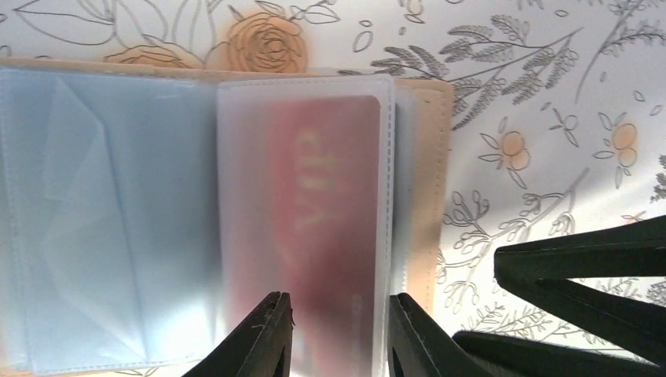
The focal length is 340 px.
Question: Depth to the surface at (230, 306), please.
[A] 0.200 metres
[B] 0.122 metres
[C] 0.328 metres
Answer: B

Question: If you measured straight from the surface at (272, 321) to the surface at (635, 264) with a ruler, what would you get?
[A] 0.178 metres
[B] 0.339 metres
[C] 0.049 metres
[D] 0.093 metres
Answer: D

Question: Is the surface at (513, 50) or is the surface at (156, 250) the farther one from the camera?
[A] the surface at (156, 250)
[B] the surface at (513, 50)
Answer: B

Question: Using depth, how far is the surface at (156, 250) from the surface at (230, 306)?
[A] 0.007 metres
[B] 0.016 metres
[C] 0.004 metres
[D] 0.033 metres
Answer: D

